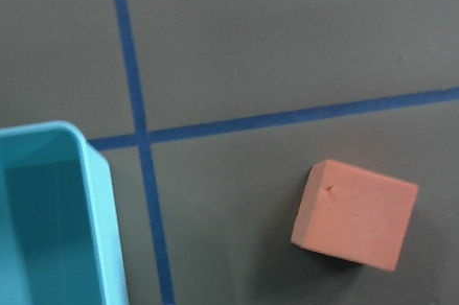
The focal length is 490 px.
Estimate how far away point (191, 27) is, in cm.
37.3
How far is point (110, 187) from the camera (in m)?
0.369
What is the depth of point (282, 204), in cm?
38.0
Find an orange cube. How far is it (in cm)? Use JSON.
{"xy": [354, 214], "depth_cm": 32.1}
